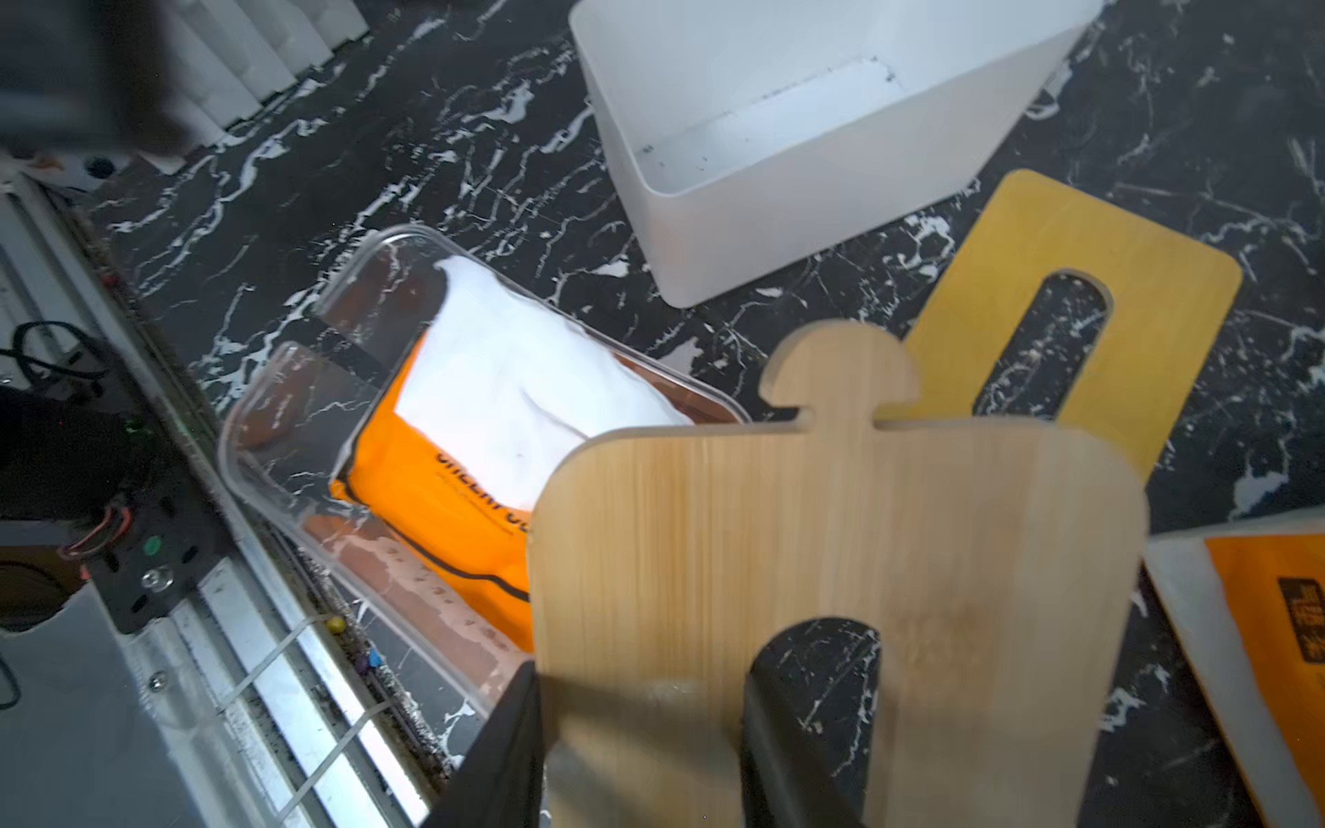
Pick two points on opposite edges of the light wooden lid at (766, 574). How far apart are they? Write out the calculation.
Real size ≈ 12.3 cm
Edge pixels: (529, 574), (1137, 574)
Size in the image = 1137 - 529 = 608 px
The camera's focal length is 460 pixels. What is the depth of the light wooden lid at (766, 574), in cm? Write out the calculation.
Distance = focal length * real size / size in the image = 460 * 12.3 / 608 = 9.3 cm
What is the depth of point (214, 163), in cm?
37.7
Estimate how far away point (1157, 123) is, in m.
0.288
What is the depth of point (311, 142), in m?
0.370
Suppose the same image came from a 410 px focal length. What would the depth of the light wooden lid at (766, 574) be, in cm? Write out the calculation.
Distance = focal length * real size / size in the image = 410 * 12.3 / 608 = 8.3 cm
